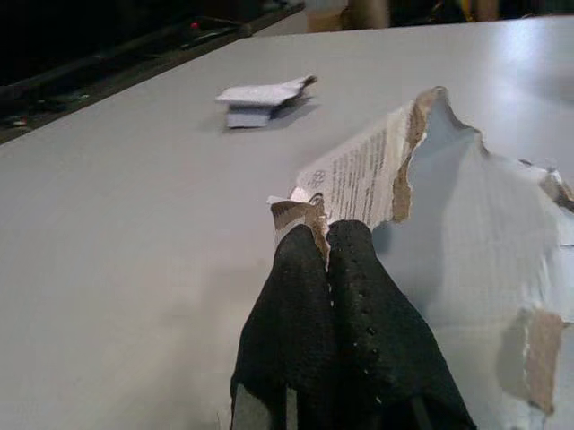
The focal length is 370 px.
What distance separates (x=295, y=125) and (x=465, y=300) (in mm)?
267

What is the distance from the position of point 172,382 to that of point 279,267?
0.11 m

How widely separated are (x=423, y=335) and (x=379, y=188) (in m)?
0.06

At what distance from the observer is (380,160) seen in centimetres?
12.5

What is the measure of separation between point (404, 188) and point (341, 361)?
0.06 m

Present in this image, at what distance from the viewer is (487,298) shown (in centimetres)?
10.7

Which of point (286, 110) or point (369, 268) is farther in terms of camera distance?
point (286, 110)

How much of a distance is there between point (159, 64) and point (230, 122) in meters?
0.92

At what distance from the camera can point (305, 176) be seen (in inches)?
6.34

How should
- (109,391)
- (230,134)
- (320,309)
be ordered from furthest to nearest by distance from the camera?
1. (230,134)
2. (109,391)
3. (320,309)

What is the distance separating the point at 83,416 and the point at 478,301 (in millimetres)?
157

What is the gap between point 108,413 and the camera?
5.68 inches

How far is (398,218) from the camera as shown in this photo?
0.10m

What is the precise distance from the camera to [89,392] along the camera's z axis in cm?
15.4

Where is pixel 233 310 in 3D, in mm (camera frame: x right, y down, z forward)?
(-29, 48, 177)

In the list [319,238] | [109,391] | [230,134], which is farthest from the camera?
[230,134]

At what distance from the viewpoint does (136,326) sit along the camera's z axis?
0.589ft

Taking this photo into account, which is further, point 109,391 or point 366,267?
point 109,391

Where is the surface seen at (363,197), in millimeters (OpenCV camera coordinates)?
(24, -5, 120)

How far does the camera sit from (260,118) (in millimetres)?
362

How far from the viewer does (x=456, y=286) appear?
4.45 inches

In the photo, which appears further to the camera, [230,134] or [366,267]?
[230,134]

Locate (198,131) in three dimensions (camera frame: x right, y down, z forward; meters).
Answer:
(-0.099, -0.086, 0.382)
